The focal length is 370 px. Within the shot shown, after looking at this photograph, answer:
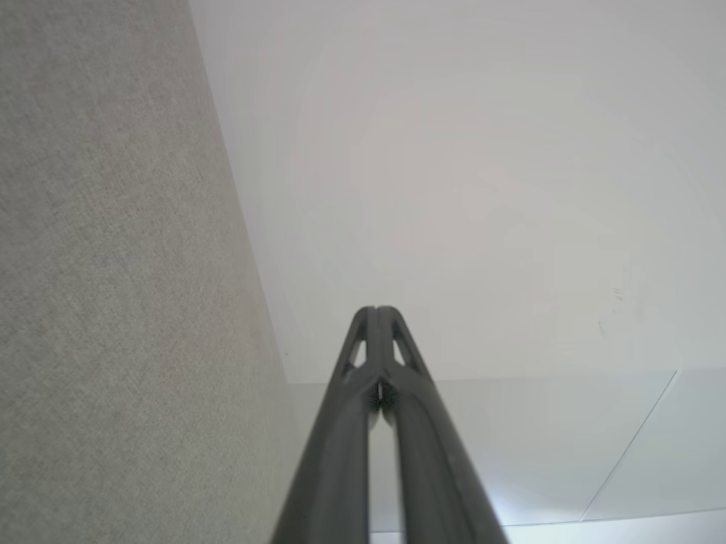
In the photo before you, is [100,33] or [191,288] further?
[191,288]

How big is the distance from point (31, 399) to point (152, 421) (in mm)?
88

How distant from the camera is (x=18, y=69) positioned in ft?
0.496

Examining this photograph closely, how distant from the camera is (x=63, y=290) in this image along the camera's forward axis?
0.172 m

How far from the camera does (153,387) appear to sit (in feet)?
0.780

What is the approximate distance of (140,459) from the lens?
0.735 feet

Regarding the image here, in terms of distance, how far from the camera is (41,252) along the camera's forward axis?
16.2 centimetres

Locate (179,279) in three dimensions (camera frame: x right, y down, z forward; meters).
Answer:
(-0.132, 0.005, 0.271)

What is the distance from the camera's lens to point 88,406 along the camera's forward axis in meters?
0.187

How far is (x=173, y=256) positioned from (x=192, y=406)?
0.373ft

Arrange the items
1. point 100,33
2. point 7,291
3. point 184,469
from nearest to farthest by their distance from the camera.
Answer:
1. point 7,291
2. point 100,33
3. point 184,469

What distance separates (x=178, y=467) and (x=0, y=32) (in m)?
0.264

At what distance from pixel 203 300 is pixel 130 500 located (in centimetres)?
14.2

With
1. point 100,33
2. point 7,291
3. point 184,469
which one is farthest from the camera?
point 184,469

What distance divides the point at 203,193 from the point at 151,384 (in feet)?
0.531

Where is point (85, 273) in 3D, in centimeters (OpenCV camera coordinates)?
(-13.7, 0.1, 18.6)

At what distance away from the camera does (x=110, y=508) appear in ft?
0.659

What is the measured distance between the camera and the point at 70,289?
0.578ft

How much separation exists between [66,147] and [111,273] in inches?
2.62

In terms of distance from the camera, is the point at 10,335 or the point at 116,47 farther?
the point at 116,47

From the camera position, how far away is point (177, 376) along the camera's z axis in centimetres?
26.3

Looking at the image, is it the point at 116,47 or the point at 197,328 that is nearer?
the point at 116,47

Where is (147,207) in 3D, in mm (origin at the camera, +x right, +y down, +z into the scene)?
(-136, -42, 237)
